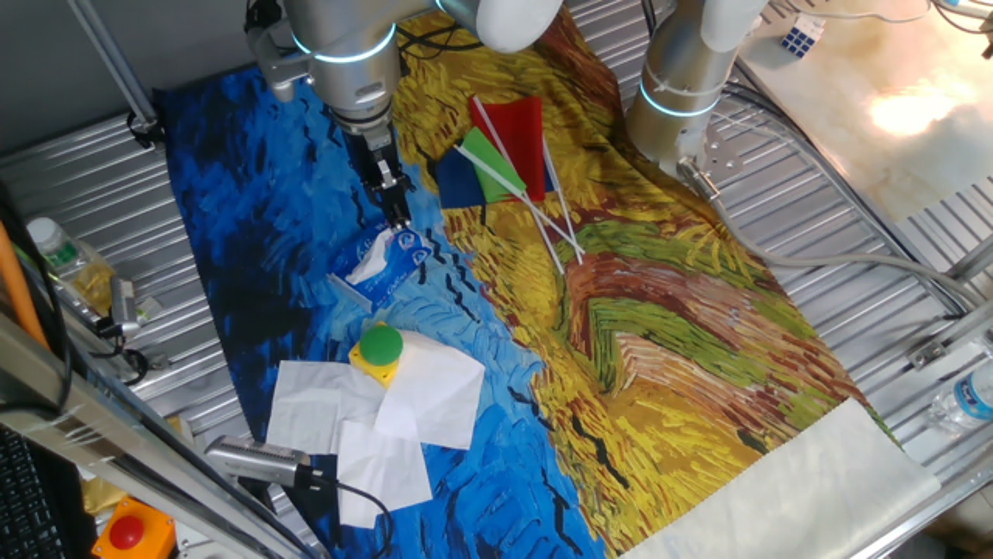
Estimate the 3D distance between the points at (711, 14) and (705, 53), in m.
0.078
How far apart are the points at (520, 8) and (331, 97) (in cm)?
22.6
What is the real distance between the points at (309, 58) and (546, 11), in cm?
23.3
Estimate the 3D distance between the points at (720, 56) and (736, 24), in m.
0.061
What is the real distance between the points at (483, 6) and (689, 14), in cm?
42.9
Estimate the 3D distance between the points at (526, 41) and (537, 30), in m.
0.014
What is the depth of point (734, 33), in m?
0.949
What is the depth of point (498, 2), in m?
0.610
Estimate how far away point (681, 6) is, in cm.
94.3
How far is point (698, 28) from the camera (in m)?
0.941
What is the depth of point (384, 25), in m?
0.679
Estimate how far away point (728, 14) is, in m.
0.900
